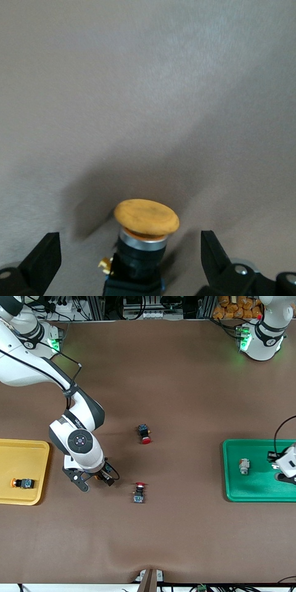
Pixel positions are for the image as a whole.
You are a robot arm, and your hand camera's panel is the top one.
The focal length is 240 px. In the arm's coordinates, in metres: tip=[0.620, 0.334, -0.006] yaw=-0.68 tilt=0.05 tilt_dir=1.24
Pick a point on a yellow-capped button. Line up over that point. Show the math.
Yellow-capped button: pixel (145, 231)
Going straight down, the gripper lands at: (130, 235)
Gap right in the picture ≈ 0.011 m
Gap up in the picture ≈ 0.018 m
Picture right, in the arm's axes = (cos(yaw), sin(yaw)) = (cos(-0.68), sin(-0.68)) = (0.778, -0.629)
Picture up, in the arm's axes = (-sin(yaw), cos(yaw)) = (0.629, 0.778)
Move = gap right × picture right + gap up × picture up = 0.011 × (0.778, -0.629) + 0.018 × (0.629, 0.778) = (0.020, 0.007) m
New position = tip + move = (0.620, 0.334) + (0.020, 0.007) = (0.640, 0.341) m
Distance to move = √(0.020² + 0.007²) = 0.021 m
Lined up before the move (within 0.02 m)? 0.021 ≥ 0.02, so no
